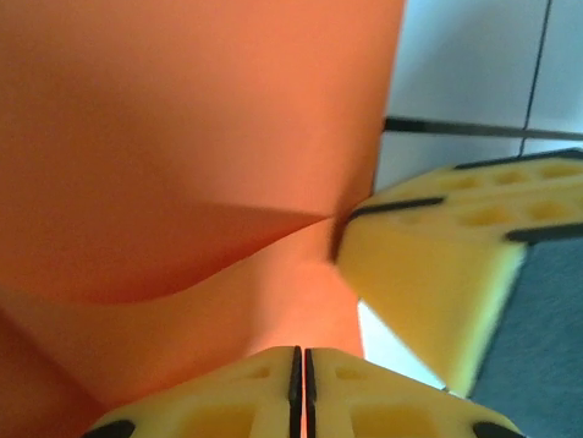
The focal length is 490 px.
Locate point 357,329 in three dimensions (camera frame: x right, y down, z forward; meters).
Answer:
(0.018, 0.030, 0.133)

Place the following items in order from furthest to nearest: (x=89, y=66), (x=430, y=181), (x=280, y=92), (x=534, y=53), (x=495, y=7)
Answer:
(x=534, y=53) > (x=495, y=7) > (x=430, y=181) > (x=280, y=92) > (x=89, y=66)

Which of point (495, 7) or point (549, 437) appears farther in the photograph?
point (495, 7)

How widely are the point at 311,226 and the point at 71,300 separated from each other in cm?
5.2

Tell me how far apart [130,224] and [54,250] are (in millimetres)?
12

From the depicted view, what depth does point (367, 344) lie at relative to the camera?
14.0 centimetres

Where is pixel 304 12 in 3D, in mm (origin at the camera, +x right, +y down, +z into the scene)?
(3, -40, 92)

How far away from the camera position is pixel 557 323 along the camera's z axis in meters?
0.090

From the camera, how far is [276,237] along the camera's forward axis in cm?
10.2

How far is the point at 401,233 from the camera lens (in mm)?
101

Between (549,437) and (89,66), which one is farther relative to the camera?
(549,437)

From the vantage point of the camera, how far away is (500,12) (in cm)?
14.9

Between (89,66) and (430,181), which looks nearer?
(89,66)

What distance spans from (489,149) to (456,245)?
90 mm

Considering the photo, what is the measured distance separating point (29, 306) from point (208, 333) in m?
0.034

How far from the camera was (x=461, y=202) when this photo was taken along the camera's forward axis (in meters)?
0.108

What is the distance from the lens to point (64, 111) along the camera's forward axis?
6.6cm

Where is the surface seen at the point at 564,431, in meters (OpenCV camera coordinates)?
(0.056, 0.043, 0.099)

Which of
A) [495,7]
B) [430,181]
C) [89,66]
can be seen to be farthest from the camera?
[495,7]

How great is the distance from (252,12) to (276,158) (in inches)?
1.09

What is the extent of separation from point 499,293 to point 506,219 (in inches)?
0.74

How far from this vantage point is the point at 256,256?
9.9 cm

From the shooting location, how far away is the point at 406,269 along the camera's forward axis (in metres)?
0.101
